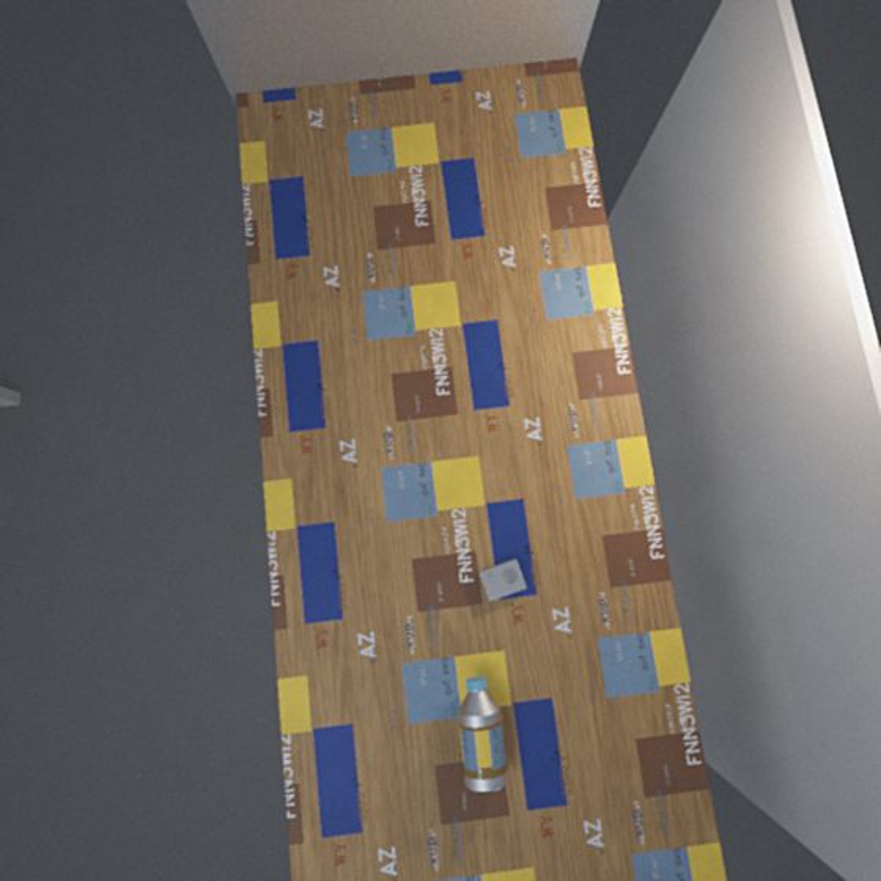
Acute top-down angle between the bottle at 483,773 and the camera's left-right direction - 84 deg
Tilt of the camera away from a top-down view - 10 deg
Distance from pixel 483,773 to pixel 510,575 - 28 cm
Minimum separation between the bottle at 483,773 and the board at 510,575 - 11 cm
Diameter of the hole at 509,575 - 2 cm
